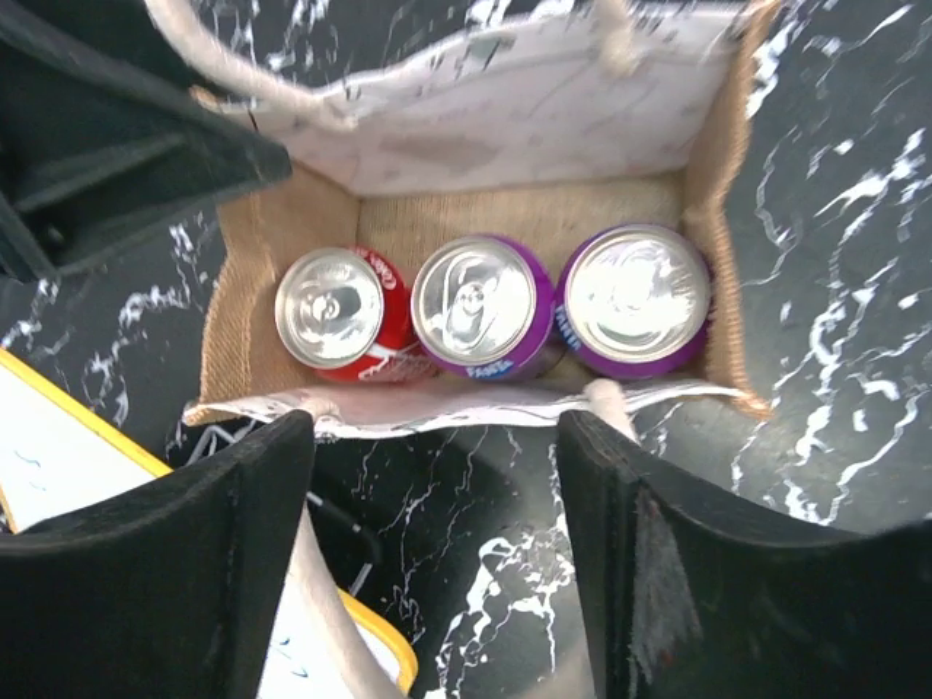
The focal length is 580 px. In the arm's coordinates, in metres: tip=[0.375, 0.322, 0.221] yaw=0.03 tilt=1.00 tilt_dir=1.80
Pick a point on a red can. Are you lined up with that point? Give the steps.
Red can: pixel (332, 306)
Where the gripper would land if it went straight down: (493, 415)
Error right in the image ≈ -0.078 m
Error up in the image ≈ 0.048 m
Image right, in the arm's axes = (cos(yaw), sin(yaw)) = (cos(0.03), sin(0.03)) = (1.000, 0.030)
Image up, in the arm's axes = (-sin(yaw), cos(yaw)) = (-0.030, 1.000)
Move = error right × image right + error up × image up = -0.078 × (1.000, 0.030) + 0.048 × (-0.030, 1.000) = (-0.079, 0.046) m
Target = tip + move = (0.375, 0.322) + (-0.079, 0.046) = (0.296, 0.368) m
Distance to move = √((-0.079)² + 0.046²) = 0.091 m
Lined up (within 0.02 m)? 0.091 ≥ 0.02, so no
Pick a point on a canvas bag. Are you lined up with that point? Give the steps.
Canvas bag: pixel (481, 219)
Where the gripper would land if it went straight down: (493, 415)
Error right in the image ≈ -0.038 m
Error up in the image ≈ 0.120 m
Image right, in the arm's axes = (cos(yaw), sin(yaw)) = (cos(0.03), sin(0.03)) = (1.000, 0.030)
Image up, in the arm's axes = (-sin(yaw), cos(yaw)) = (-0.030, 1.000)
Move = error right × image right + error up × image up = -0.038 × (1.000, 0.030) + 0.120 × (-0.030, 1.000) = (-0.042, 0.119) m
Target = tip + move = (0.375, 0.322) + (-0.042, 0.119) = (0.333, 0.441) m
Distance to move = √((-0.042)² + 0.119²) = 0.126 m
Lined up (within 0.02 m)? 0.126 ≥ 0.02, so no
